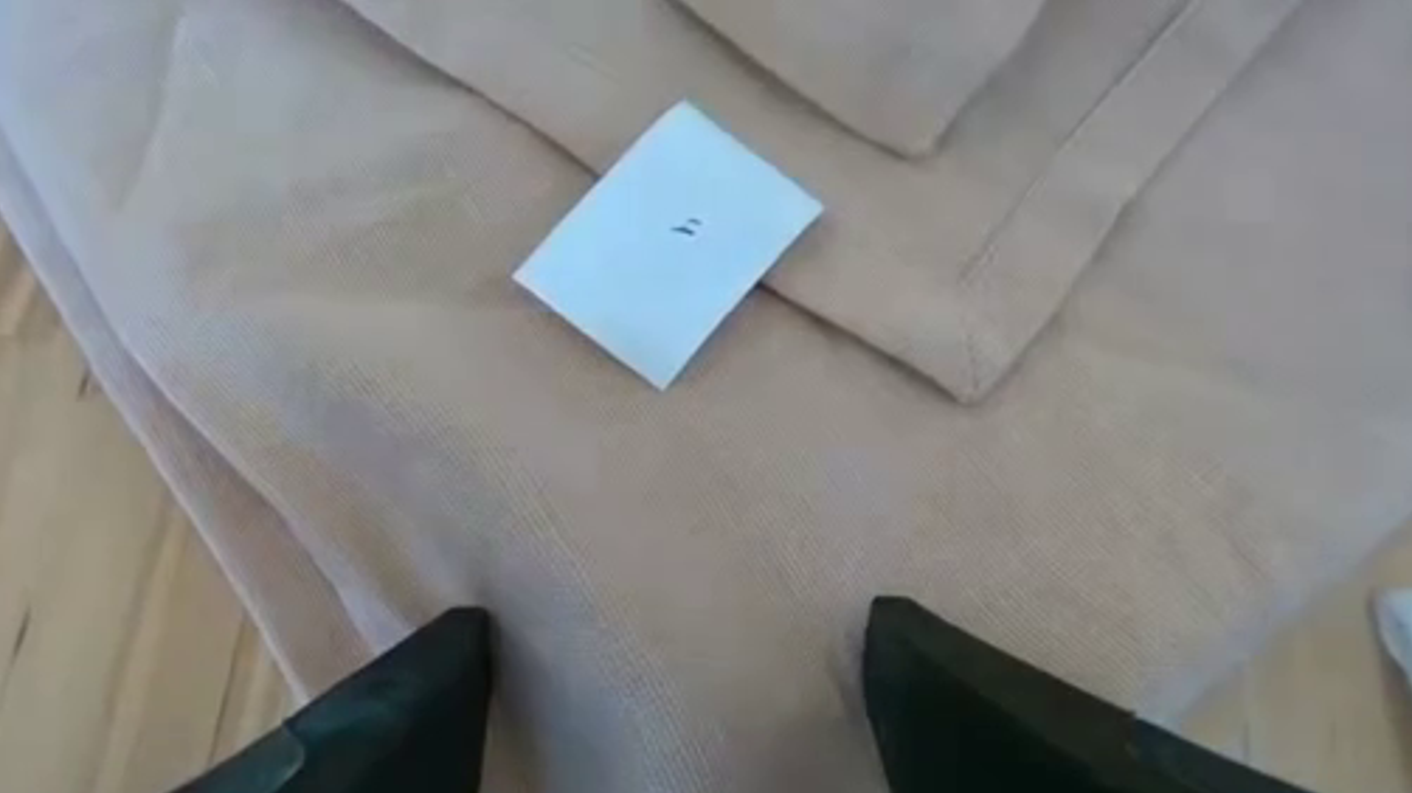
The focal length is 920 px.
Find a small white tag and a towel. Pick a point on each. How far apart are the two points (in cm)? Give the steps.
Small white tag: pixel (668, 237), depth: about 12.0 cm
Towel: pixel (628, 561), depth: about 11.1 cm
Difference across the image: about 4.2 cm
Depth difference = 12.0 - 11.1 = 0.9 cm
Total distance = sqrt(difference across the image^2 + depth difference^2) = sqrt(4.2^2 + 0.9^2) = 4.3 cm
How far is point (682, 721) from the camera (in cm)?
10.6
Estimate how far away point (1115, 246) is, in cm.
12.4
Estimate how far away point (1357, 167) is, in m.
0.13
